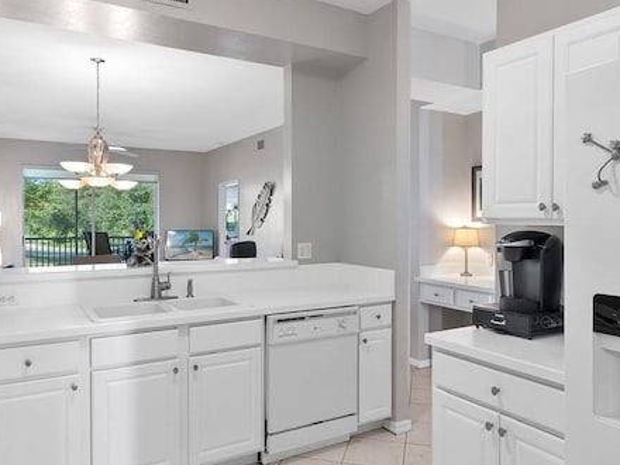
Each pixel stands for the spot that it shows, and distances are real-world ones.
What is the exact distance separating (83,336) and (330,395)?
139cm

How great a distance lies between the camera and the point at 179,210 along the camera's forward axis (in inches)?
360

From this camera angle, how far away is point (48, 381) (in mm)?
2004

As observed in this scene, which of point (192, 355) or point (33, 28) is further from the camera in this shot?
point (33, 28)

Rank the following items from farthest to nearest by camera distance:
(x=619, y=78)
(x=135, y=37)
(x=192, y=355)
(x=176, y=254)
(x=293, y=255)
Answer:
(x=176, y=254) > (x=293, y=255) > (x=135, y=37) > (x=192, y=355) > (x=619, y=78)

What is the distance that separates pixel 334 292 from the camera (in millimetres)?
3091

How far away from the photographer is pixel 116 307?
2.60 meters

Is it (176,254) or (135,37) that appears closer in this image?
(135,37)

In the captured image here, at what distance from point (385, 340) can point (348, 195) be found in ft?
3.51

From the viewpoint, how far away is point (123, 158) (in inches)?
333

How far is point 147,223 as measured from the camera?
9.07 m

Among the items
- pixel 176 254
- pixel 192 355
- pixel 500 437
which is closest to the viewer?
pixel 500 437

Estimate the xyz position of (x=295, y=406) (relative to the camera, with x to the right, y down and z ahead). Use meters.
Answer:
(-0.08, 0.96, 2.65)

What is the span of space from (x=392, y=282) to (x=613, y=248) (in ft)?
5.91

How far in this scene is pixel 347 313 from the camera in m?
2.81

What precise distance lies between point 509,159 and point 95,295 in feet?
7.31

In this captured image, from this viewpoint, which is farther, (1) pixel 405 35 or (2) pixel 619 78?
(1) pixel 405 35

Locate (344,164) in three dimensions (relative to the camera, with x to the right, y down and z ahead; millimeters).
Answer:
(252, -505, 3506)

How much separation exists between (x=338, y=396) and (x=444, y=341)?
114cm

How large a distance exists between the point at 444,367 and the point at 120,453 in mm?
1494

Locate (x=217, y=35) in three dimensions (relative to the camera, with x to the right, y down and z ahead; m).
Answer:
(-0.55, -1.17, 2.79)

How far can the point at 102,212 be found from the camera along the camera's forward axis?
8.75 metres

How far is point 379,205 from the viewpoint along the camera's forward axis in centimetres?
319
